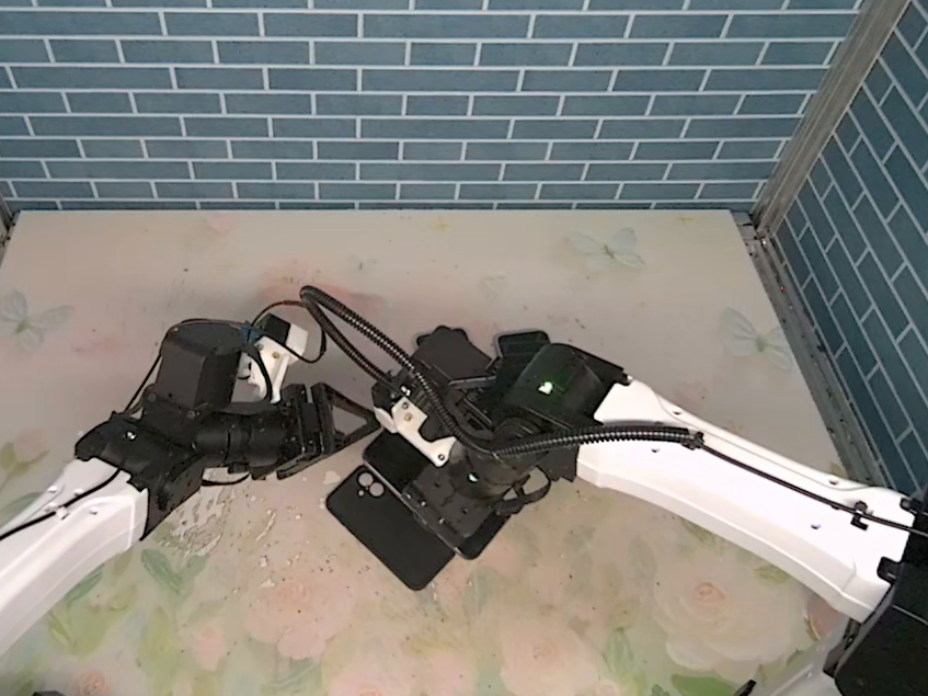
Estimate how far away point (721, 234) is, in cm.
123.6
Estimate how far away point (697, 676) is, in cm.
82.6
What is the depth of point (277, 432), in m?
0.712
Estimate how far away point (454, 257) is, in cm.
120.2
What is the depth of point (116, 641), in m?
0.842
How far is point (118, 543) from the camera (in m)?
0.569
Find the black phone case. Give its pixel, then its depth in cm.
(391, 526), 92.6 cm
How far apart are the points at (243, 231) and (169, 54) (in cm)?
28.8
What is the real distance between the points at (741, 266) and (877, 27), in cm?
36.0
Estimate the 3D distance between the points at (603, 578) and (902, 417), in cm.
43.0
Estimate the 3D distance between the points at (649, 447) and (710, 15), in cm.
72.3
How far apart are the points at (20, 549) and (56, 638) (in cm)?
41.6
